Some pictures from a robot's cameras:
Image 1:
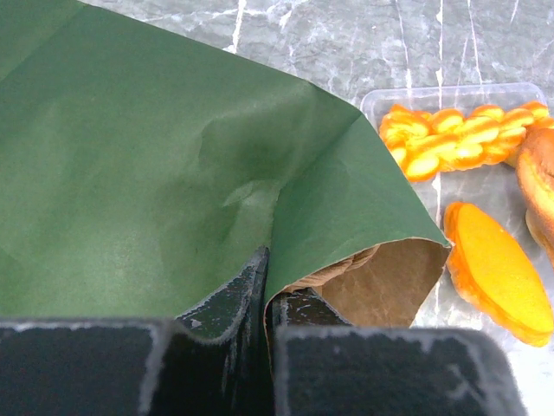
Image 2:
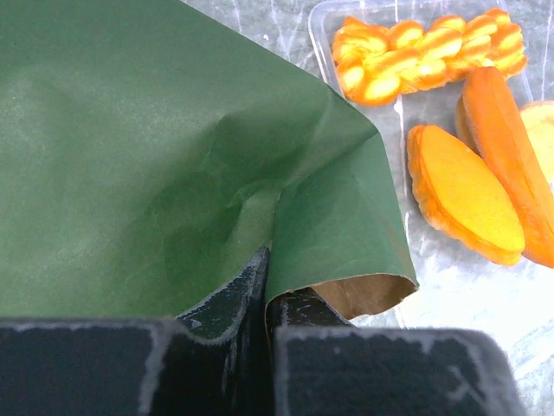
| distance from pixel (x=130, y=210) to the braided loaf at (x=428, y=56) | 280 mm |
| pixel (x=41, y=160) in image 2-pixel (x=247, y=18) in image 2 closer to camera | Pixel (x=41, y=160) in image 2 |
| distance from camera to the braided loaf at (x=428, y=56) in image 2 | 327 mm |
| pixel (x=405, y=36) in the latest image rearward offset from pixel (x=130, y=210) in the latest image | 91 mm |
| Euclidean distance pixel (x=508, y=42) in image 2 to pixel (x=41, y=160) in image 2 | 417 mm |
